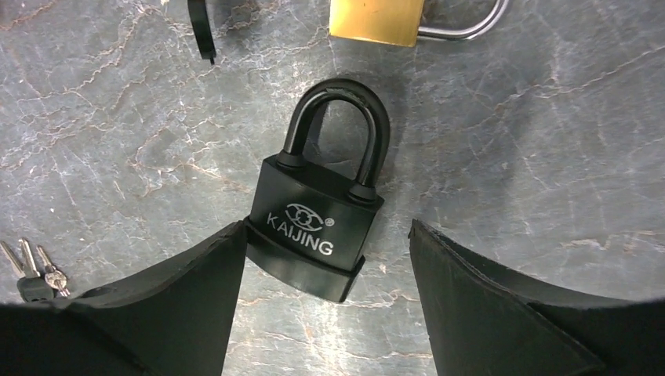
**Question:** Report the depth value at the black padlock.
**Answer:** The depth is 13.1 centimetres.

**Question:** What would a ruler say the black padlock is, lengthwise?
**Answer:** Probably 8.5 centimetres.

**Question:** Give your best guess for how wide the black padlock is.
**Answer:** Somewhere near 5.1 centimetres.

